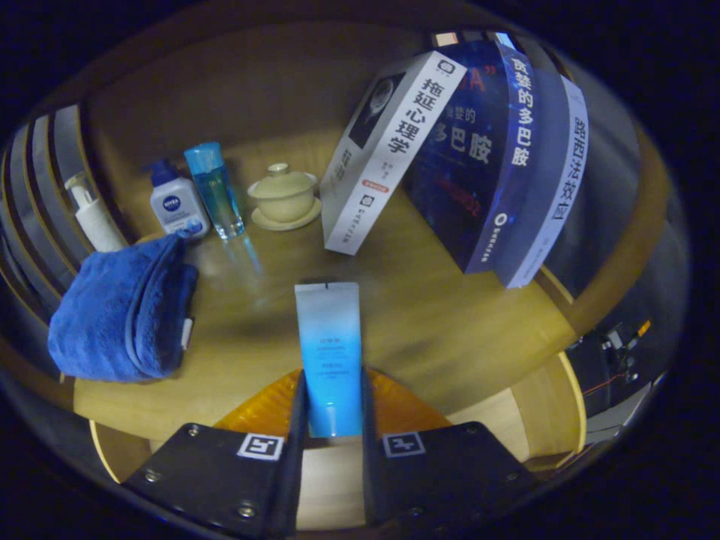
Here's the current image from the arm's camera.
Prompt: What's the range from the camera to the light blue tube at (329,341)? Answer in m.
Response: about 0.137 metres

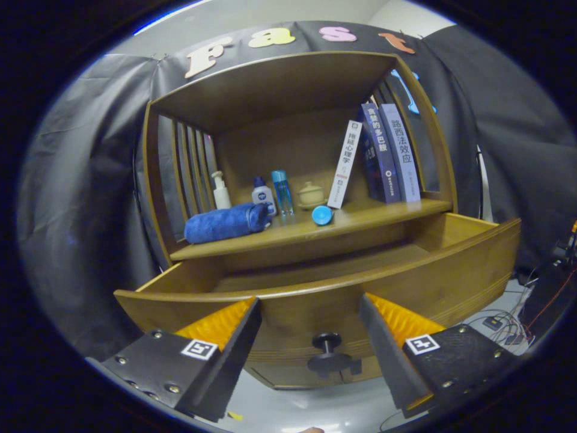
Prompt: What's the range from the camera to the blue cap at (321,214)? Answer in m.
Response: about 0.303 metres

